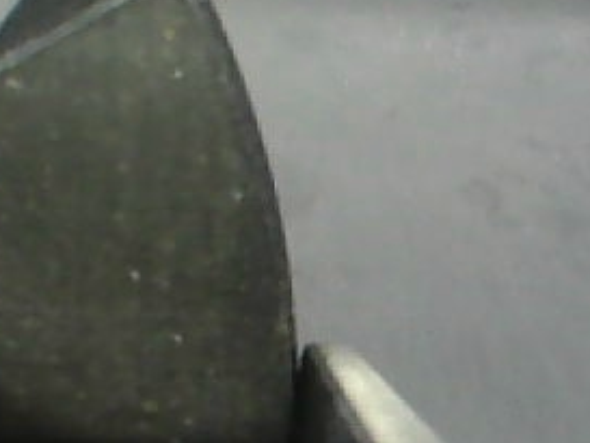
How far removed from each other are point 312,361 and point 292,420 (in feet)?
0.07

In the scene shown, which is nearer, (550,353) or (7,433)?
(7,433)

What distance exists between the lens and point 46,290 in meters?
0.12

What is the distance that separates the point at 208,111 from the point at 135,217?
0.01 meters

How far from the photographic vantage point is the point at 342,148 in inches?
23.64

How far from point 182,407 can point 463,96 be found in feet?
1.78

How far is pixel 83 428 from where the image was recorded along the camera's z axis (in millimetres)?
127

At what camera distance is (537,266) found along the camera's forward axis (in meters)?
0.53

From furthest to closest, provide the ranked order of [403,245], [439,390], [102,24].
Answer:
[403,245] → [439,390] → [102,24]

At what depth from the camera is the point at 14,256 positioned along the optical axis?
0.12 meters

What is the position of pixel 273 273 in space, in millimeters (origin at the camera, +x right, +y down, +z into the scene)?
(-2, 6, 122)

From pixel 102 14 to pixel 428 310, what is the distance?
0.40 m

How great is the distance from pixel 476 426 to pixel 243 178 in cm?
34.7

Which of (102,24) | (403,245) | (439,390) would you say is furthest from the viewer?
(403,245)

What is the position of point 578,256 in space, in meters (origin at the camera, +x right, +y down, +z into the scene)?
(0.132, 0.016, 0.536)

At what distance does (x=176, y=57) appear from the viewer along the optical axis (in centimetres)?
11.4

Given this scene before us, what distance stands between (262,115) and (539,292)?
0.635 ft

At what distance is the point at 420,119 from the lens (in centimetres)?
62.6

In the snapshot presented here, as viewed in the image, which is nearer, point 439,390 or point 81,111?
point 81,111

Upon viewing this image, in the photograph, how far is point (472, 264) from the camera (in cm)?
52.6

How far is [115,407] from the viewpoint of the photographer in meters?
0.13

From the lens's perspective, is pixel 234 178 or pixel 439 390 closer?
pixel 234 178

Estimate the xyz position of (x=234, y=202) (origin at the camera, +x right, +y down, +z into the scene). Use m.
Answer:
(-0.007, -0.002, 0.119)
